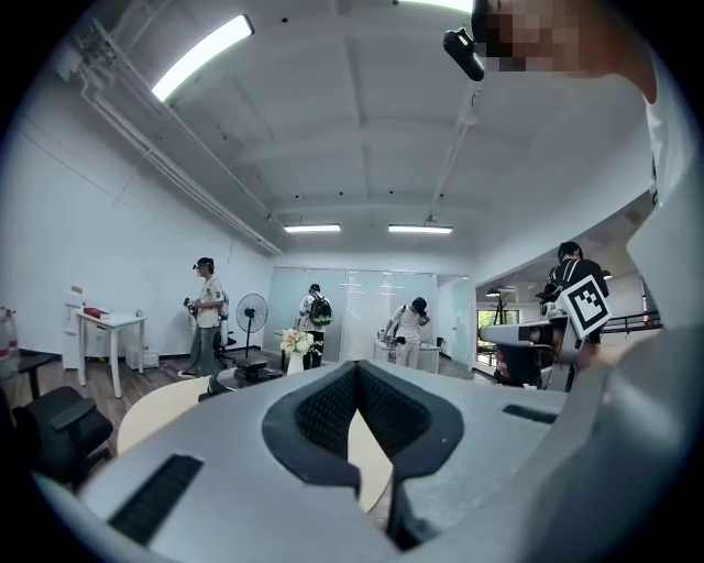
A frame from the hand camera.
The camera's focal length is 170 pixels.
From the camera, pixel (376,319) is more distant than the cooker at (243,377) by 12 feet.
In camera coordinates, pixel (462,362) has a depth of 12 feet.
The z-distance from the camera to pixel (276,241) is 15 feet.
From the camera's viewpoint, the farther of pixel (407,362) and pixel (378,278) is pixel (378,278).
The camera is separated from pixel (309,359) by 9 feet.
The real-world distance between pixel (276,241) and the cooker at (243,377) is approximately 16 feet.
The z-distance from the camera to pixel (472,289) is 12 feet.
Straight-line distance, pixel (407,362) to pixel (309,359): 5 feet.
